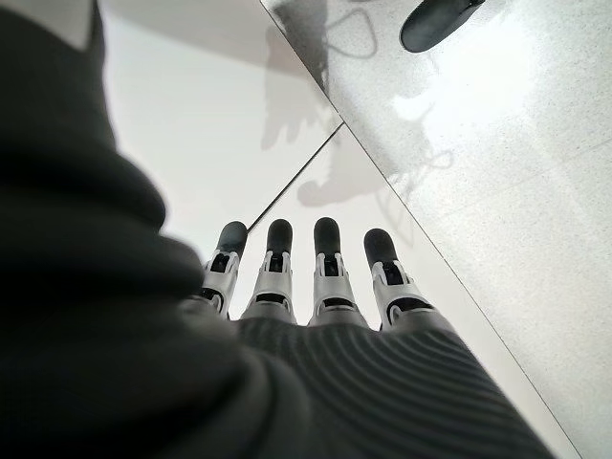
Say the depth of the floor located at [516, 171]. Measure in cm. Digits only.
51.9
Depth to the point at [579, 103], please. Measure in cm. Digits only.
44.3
Please report the distance between the lens and the point at [304, 57]. Measure in cm. Digits only.
53.8
